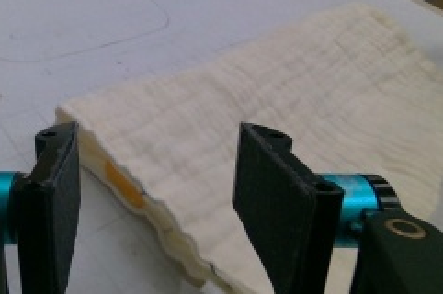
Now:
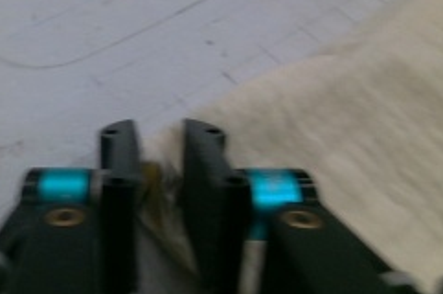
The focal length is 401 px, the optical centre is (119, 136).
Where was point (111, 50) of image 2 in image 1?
[59, 59]
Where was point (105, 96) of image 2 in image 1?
[54, 80]
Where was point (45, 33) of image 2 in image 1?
[18, 45]
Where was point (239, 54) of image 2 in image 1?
[136, 70]
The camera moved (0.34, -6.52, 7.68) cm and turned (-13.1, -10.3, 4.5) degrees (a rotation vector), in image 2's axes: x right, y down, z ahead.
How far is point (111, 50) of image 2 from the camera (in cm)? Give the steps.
Match in image 1: (59, 59)
Lens distortion: small
Without the rotation = (59, 59) rotated by (13.1, 10.3, -4.5) degrees = (120, -38)
Shift in y = -38 - 50 = -88 px
Pixels from centre = -38 - 136 = -174 px
Depth = (focal length × move down - pixels from centre × move ahead) / shift = (401 × (-6.52) - (-174) × 7.68) / (-88) = (-2614.52 - (-1336.32)) / (-88) = -1278.2 / (-88) = 14.5 cm
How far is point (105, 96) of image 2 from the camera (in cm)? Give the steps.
Match in image 1: (54, 80)
Lens distortion: small
Without the rotation = (54, 80) rotated by (13.1, 10.3, -4.5) degrees = (117, -14)
Shift in y = -14 - 96 = -110 px
Pixels from centre = -14 - 136 = -150 px
Depth = (focal length × move down - pixels from centre × move ahead) / shift = (401 × (-6.52) - (-150) × 7.68) / (-110) = (-2614.52 - (-1152)) / (-110) = -1462.52 / (-110) = 13.3 cm
